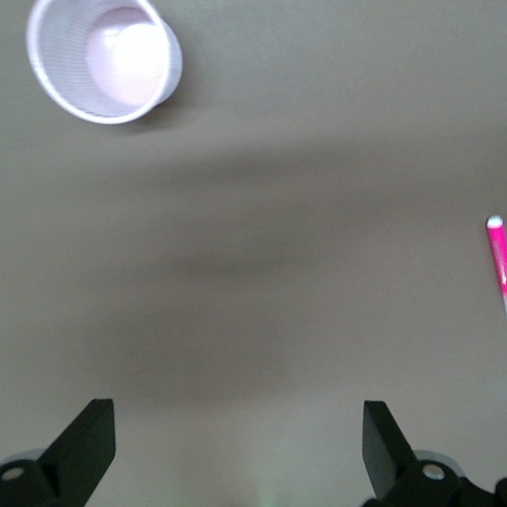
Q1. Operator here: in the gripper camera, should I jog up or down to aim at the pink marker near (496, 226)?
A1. up

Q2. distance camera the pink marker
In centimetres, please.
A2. 44.0

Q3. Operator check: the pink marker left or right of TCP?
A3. right

